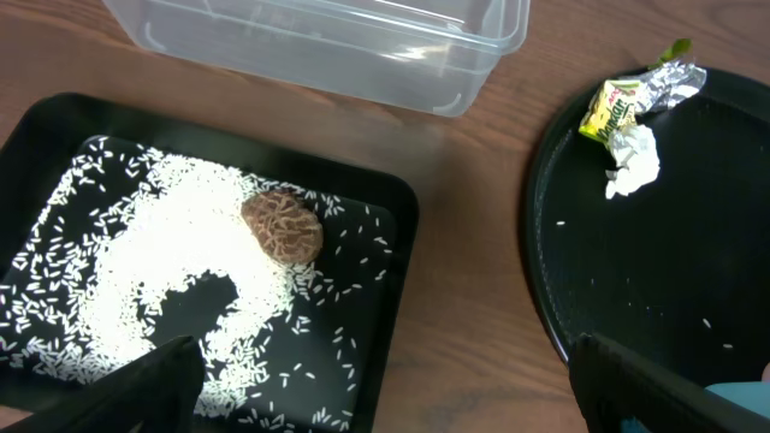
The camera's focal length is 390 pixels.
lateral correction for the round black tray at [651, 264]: Right.
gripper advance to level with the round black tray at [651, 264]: 19 cm.
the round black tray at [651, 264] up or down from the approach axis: Down.
